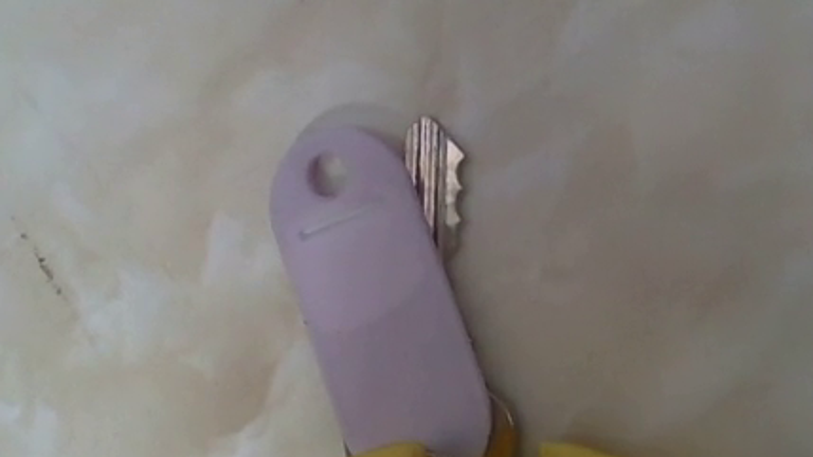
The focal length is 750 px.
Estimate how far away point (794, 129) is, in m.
0.081
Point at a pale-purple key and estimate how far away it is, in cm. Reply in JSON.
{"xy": [361, 260], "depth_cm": 9.9}
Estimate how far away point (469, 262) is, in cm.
9.5
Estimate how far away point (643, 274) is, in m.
0.088
